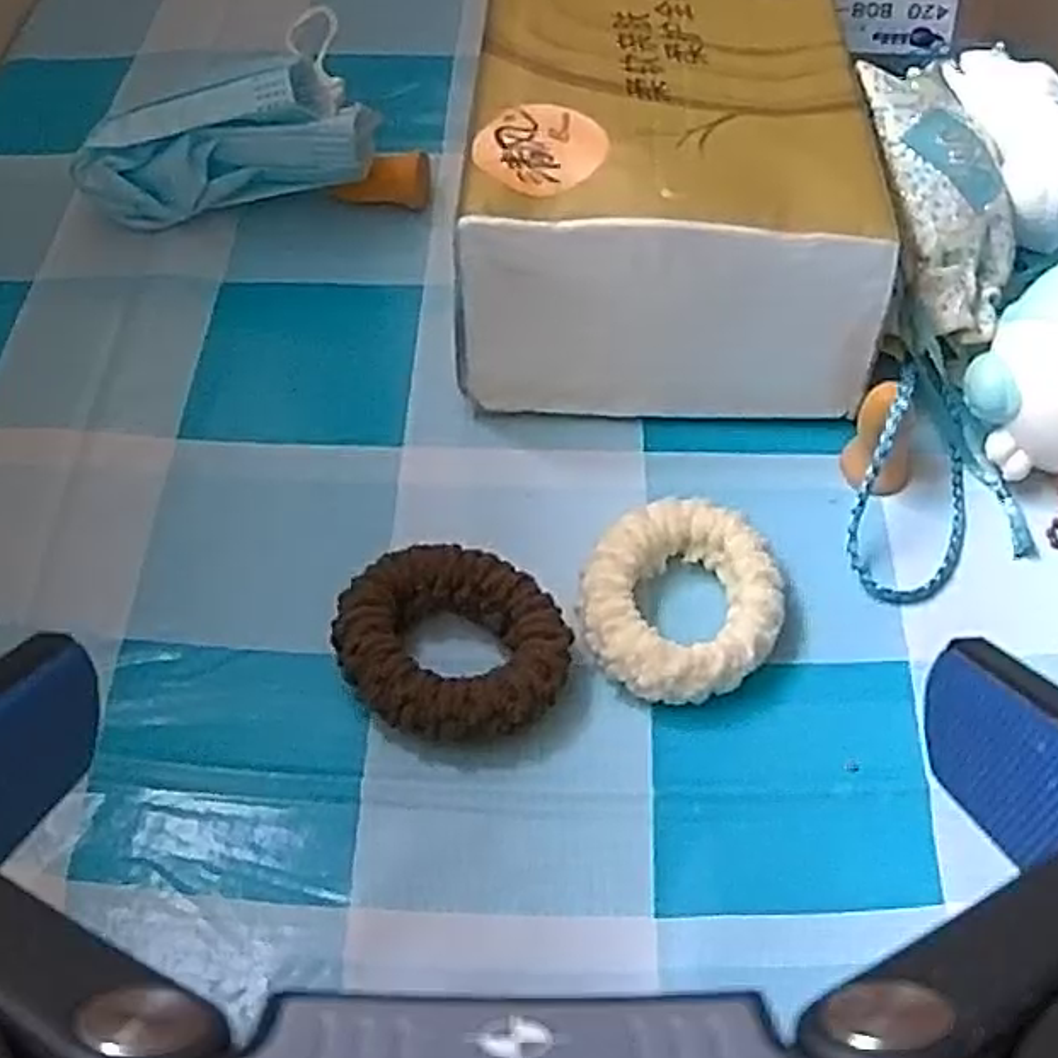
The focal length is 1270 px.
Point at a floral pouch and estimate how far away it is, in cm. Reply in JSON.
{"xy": [948, 201], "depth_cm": 29.9}
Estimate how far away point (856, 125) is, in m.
0.286
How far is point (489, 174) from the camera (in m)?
0.274
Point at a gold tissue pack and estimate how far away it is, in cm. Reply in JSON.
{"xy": [675, 176], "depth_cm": 27.2}
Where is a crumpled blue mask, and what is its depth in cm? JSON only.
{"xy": [224, 133], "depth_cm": 33.4}
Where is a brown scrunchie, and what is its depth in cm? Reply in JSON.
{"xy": [454, 639], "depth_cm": 26.2}
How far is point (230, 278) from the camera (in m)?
0.343
